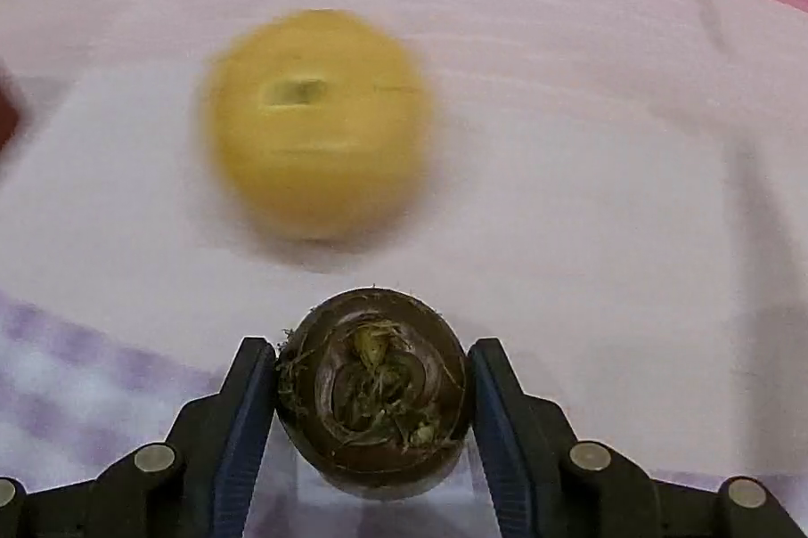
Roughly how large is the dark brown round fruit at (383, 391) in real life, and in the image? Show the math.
Physical size ≈ 3.8 cm
Edge pixels: (278, 391), (471, 391)
Apparent size = 471 - 278 = 193 px
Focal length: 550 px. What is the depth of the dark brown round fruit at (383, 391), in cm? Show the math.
Depth = focal length * physical size / apparent size = 550 * 3.8 / 193 = 10.8 cm
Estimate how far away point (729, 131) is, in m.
0.166
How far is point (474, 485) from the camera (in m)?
0.117
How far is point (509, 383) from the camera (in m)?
0.096
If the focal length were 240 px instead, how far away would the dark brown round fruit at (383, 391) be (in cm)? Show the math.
Depth = focal length * physical size / apparent size = 240 * 3.8 / 193 = 4.7 cm
